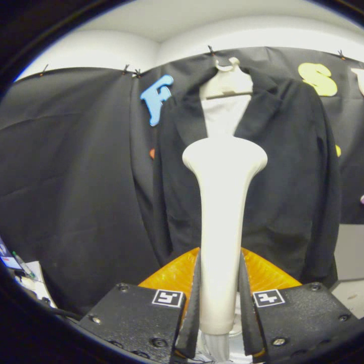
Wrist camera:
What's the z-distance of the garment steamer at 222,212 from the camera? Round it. Approximately 13 centimeters.
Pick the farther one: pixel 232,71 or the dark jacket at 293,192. Pixel 232,71.
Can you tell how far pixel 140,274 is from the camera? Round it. Approximately 98 centimeters.
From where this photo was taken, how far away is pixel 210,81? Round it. Approximately 33 centimeters.
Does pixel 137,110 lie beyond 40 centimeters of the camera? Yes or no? Yes.
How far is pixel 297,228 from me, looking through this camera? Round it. Approximately 24 centimeters.
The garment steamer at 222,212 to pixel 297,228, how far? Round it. Approximately 23 centimeters.
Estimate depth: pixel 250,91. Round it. Approximately 28 centimeters.
